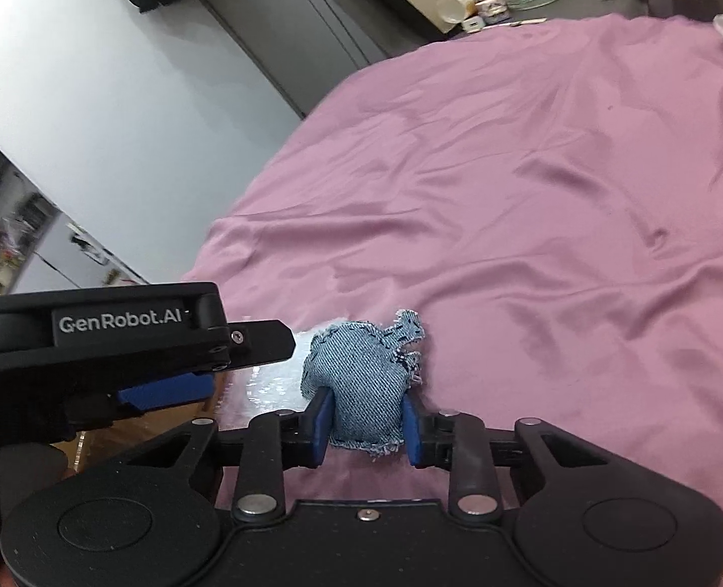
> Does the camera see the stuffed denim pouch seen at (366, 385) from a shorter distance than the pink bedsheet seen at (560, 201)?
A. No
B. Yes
B.
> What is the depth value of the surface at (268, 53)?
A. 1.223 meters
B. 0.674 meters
A.
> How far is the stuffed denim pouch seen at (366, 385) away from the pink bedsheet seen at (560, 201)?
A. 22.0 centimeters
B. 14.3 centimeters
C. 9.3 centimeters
B.
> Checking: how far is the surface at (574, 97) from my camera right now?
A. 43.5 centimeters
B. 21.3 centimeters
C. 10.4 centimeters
B.
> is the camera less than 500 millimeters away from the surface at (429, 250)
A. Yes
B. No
A.
